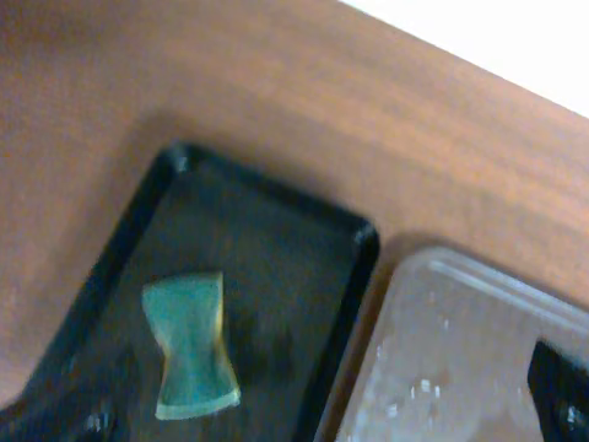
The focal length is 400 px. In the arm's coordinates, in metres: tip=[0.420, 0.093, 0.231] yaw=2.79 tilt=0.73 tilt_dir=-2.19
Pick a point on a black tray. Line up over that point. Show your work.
Black tray: at (215, 219)
Spot straight below the gripper: (268, 332)
Gap right in the image ≈ -0.048 m
Gap up in the image ≈ 0.091 m
Image right, in the arm's axes = (cos(yaw), sin(yaw)) = (cos(2.79), sin(2.79)) = (-0.939, 0.344)
Image up, in the arm's axes = (-sin(yaw), cos(yaw)) = (-0.344, -0.939)
Move = gap right × image right + gap up × image up = -0.048 × (-0.939, 0.344) + 0.091 × (-0.344, -0.939) = (0.014, -0.102) m
Goal = tip + move = (0.420, 0.093) + (0.014, -0.102) = (0.434, -0.009) m
Length of the move = √(0.014² + (-0.102)²) = 0.103 m
Already lined up (within 0.02 m)? 0.103 ≥ 0.02, so no
